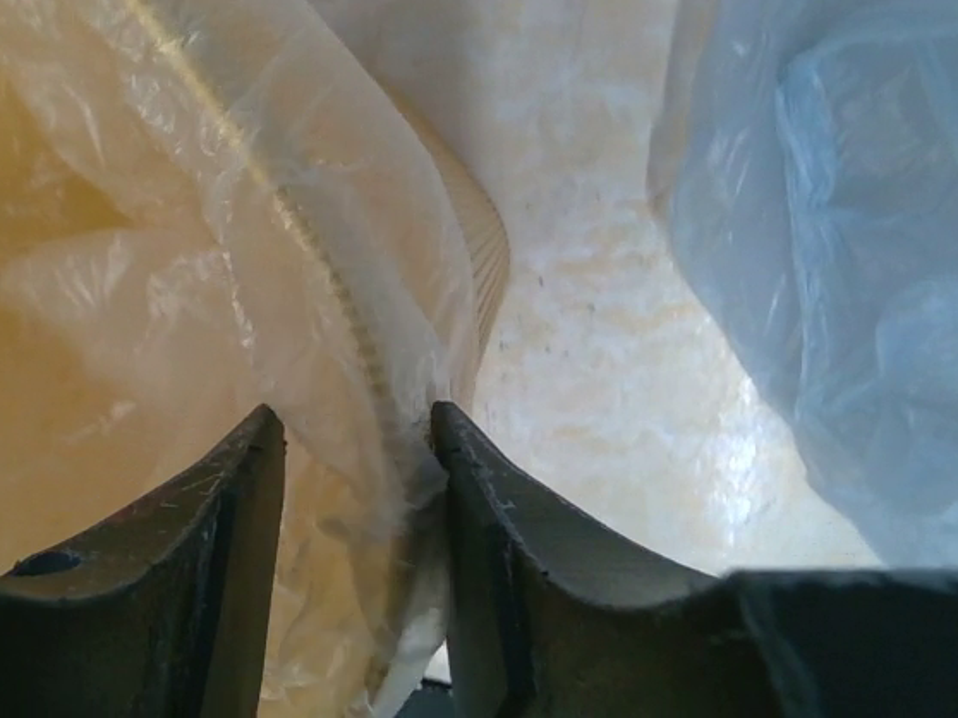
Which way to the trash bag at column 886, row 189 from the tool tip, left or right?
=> right
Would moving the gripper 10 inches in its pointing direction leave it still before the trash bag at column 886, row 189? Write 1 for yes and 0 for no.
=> 0
